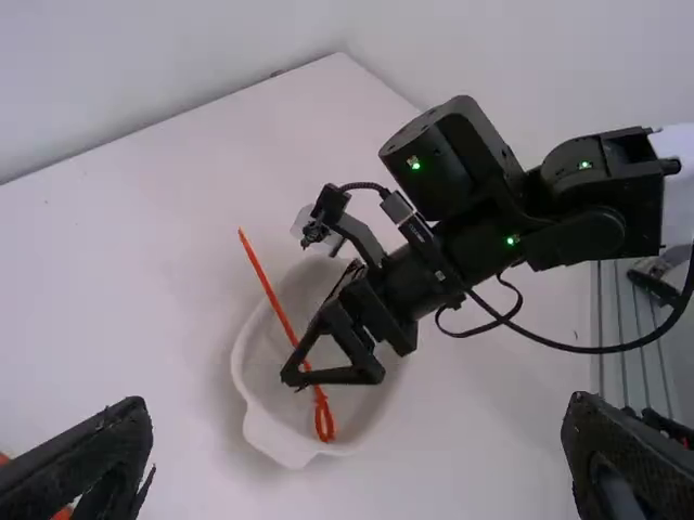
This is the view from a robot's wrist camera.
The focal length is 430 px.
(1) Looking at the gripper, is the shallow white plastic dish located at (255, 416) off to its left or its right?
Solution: left
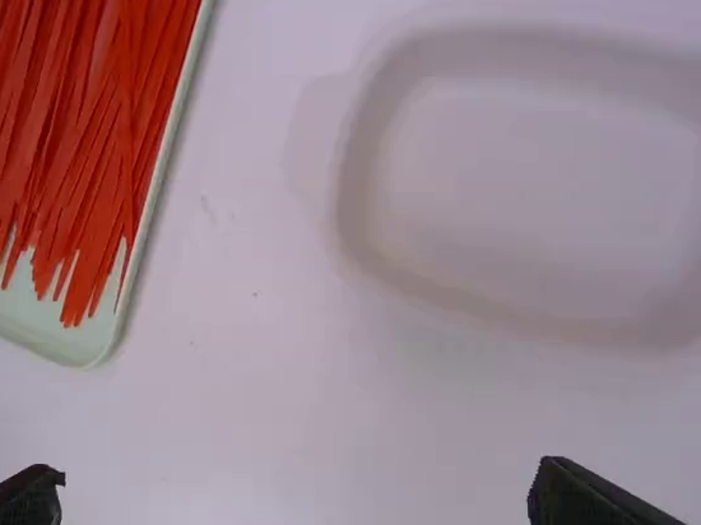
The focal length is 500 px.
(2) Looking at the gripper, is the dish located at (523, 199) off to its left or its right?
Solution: right
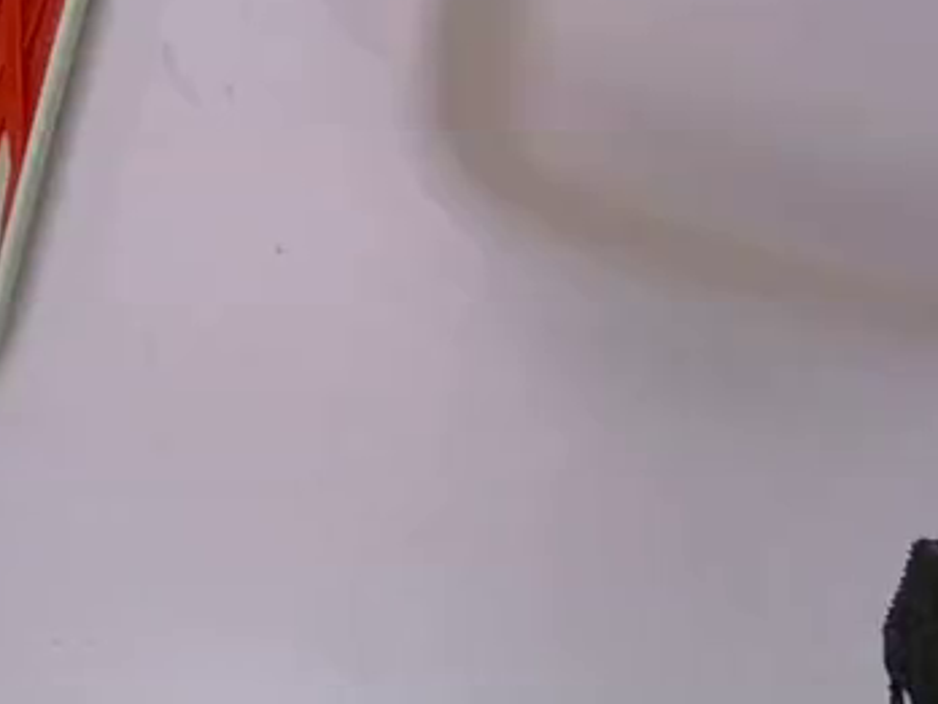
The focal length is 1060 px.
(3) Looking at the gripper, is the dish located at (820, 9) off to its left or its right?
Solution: right
